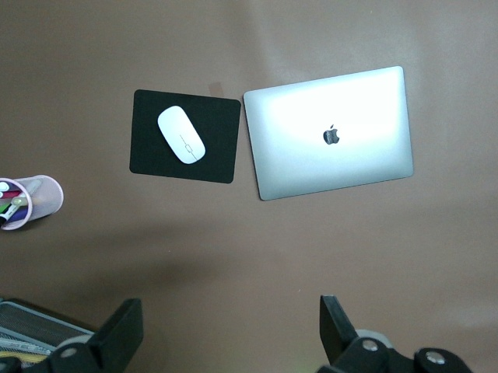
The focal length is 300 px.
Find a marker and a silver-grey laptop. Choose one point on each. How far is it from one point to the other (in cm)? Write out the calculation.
Marker: at (4, 194), depth: about 49.9 cm
Silver-grey laptop: at (329, 134), depth: about 57.6 cm
Gap across the image: about 57.3 cm
Depth gap = 57.6 - 49.9 = 7.7 cm
Total distance = sqrt(gap across the image^2 + depth gap^2) = sqrt(57.3^2 + 7.7^2) = 57.8 cm
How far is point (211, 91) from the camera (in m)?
0.576
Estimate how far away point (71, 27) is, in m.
0.563
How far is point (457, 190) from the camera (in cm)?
59.5
